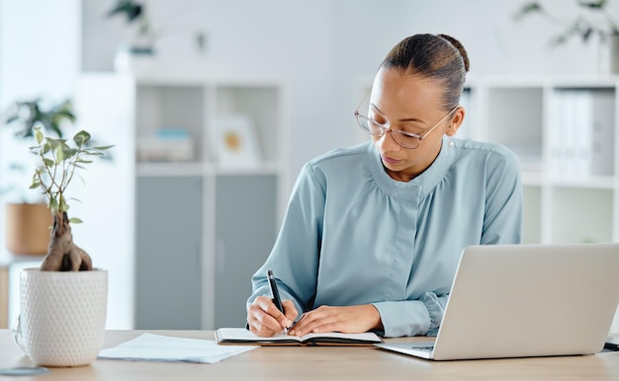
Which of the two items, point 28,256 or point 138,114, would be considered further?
point 138,114

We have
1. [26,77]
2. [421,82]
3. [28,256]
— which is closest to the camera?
[421,82]

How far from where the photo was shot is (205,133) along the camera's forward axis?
4.90 meters

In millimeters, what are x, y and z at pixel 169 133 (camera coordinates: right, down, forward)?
(-700, -285, 4840)

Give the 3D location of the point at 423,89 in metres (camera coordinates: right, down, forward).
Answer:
(0.24, -0.21, 1.99)

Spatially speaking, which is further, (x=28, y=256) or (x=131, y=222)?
(x=131, y=222)

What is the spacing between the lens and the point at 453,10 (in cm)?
506

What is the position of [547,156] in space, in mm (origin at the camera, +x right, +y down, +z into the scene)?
(1021, -146, 4152)

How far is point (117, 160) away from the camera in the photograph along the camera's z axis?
16.0ft

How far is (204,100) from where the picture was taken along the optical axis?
4875 mm

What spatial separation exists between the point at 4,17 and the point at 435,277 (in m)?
3.14

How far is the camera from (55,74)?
191 inches

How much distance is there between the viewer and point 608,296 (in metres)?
1.73

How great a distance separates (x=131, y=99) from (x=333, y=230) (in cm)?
284

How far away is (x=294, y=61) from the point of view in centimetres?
551

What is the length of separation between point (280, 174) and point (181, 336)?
3.13 m

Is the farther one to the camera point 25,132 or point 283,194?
point 283,194

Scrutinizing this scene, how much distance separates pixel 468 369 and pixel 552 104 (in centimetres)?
270

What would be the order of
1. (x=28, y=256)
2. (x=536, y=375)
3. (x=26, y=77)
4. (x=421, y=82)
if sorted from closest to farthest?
1. (x=536, y=375)
2. (x=421, y=82)
3. (x=28, y=256)
4. (x=26, y=77)

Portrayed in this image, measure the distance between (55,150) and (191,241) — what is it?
329 centimetres

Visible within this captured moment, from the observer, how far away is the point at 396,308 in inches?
76.5

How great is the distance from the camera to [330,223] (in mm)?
2121

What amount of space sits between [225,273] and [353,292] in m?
2.81
